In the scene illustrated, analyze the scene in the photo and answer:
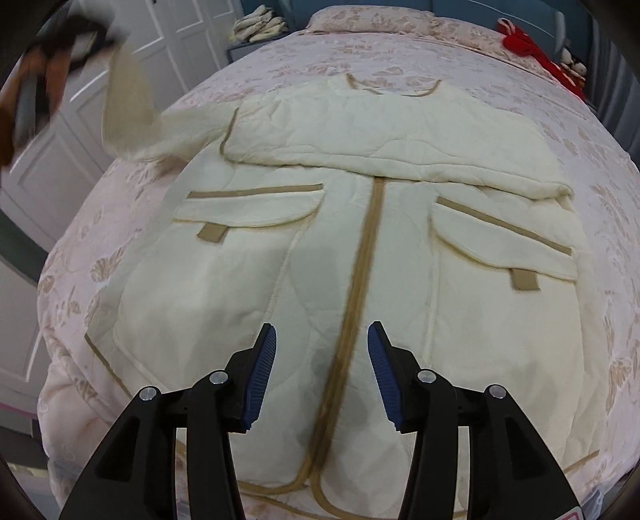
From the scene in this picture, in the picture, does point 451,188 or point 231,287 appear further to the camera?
point 451,188

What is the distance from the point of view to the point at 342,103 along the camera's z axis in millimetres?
309

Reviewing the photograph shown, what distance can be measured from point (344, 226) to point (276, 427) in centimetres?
15.4

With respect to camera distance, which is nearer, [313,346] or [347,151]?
[313,346]

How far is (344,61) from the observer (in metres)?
0.493

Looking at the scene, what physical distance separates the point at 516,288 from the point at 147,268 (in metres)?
0.316

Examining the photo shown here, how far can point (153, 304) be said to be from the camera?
175 mm

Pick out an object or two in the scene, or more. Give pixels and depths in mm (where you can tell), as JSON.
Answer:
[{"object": "bed", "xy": [600, 168]}, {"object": "cream quilted jacket", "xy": [359, 248], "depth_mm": 182}, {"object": "pillow", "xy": [372, 20]}, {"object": "collar", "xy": [394, 90], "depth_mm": 366}]

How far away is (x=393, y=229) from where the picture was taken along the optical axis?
0.615 feet

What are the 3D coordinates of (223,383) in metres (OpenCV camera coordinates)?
(-0.033, 0.038, 0.072)

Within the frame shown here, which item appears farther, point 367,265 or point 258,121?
point 258,121

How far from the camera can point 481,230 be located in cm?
17.2

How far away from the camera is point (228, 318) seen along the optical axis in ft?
0.538

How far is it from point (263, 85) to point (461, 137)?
0.460 m

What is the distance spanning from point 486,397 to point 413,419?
2.7 centimetres

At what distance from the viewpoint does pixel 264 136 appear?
0.920 ft

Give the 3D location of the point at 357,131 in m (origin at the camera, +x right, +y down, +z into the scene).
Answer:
(0.044, -0.169, 0.268)

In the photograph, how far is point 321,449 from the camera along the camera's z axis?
12.1cm
